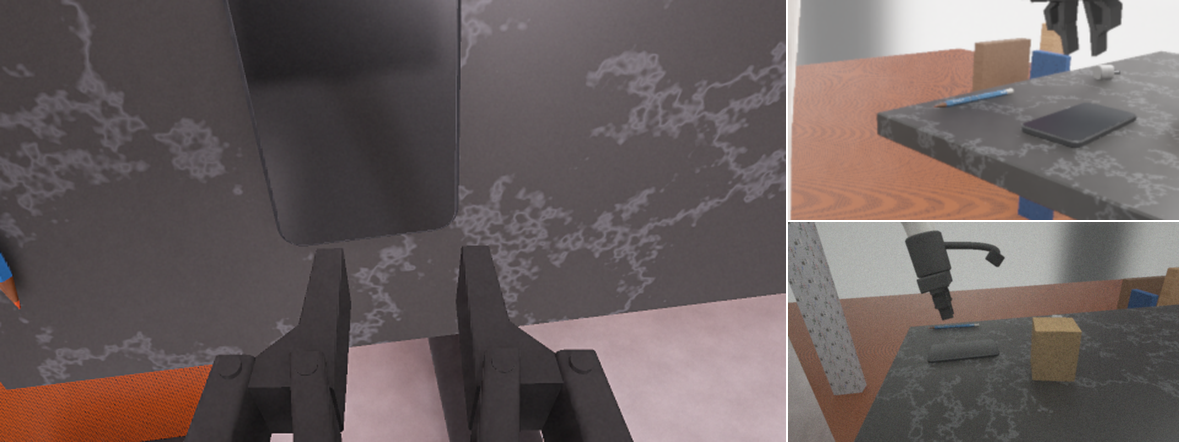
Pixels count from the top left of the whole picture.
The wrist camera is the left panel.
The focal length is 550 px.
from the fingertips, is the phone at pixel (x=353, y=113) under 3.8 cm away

No.

